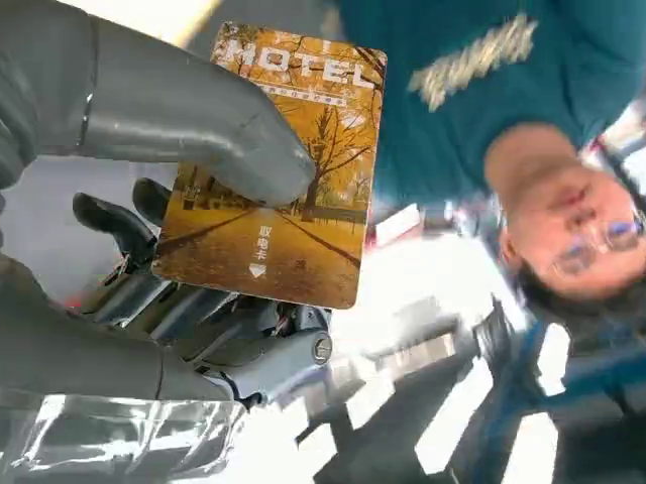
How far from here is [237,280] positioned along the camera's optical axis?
0.384ft

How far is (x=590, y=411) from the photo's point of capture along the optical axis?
10.562 ft

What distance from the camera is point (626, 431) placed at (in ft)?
9.657

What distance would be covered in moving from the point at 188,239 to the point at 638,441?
3635mm

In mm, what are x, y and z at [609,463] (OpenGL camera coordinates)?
(1788, -1390, -2798)

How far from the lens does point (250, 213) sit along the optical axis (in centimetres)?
12.1

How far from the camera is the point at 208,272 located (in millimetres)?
117

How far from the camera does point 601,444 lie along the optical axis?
115.74 inches

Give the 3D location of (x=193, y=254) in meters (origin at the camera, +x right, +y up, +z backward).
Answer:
(-0.036, -0.003, -0.118)

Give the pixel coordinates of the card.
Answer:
(294,252)

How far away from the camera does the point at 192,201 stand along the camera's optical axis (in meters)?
0.121

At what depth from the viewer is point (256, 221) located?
0.396ft
